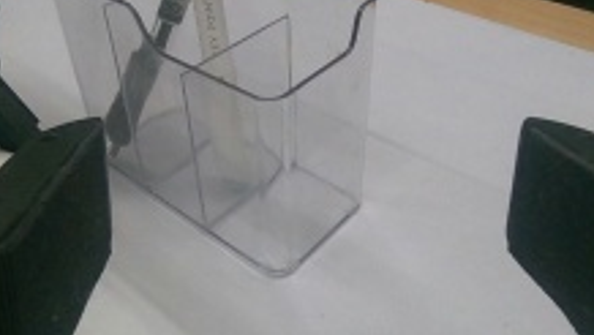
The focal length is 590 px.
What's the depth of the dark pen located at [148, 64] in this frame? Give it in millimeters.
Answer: The dark pen located at [148, 64] sits about 214 millimeters away.
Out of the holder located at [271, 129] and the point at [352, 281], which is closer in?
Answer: The holder located at [271, 129] is the nearer one.
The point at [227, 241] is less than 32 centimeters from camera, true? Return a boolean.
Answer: true
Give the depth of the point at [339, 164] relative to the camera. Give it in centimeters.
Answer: Roughly 23.5 centimeters.
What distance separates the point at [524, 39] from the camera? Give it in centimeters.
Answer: Approximately 38.2 centimeters.
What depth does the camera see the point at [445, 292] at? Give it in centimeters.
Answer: Looks like 23.5 centimeters.
